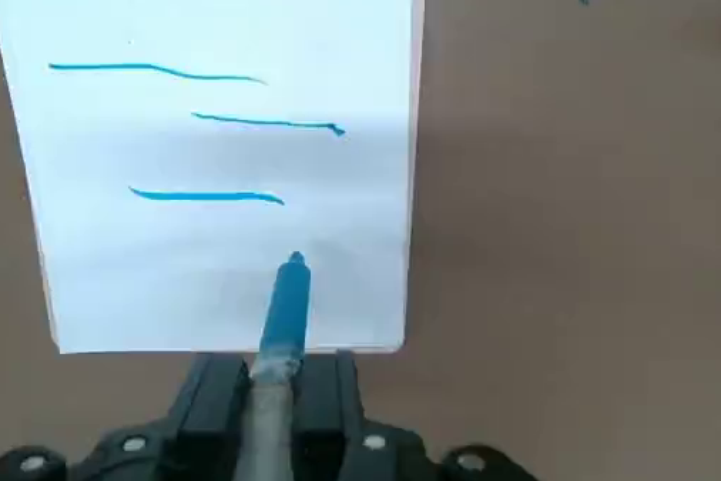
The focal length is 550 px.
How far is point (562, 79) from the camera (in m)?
0.30
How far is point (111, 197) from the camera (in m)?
0.32
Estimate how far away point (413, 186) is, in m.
0.32
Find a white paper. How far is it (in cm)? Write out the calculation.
Pixel: (144, 274)
Endpoints: (13, 104), (409, 104)
Span in the image = 409 - 13 = 396 px
True span ~ 21.8 cm
Depth = focal length * true span / span in the image = 550 * 21.8 / 396 = 30.3 cm
